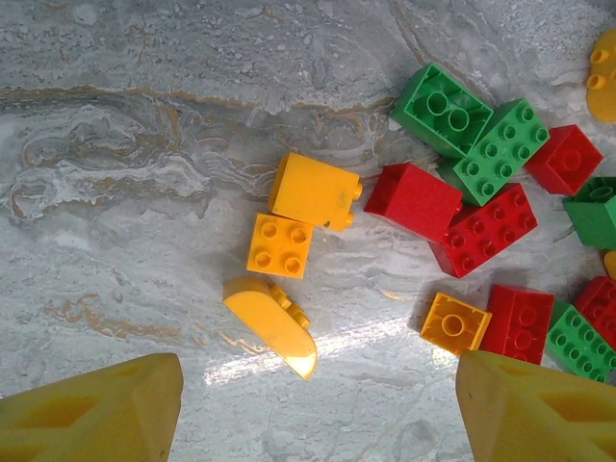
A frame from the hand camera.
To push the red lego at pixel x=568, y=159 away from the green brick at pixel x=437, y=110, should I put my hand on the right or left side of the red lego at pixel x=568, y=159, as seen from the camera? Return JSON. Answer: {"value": "left"}
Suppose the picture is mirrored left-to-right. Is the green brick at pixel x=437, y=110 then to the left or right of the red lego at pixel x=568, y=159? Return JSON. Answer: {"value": "right"}
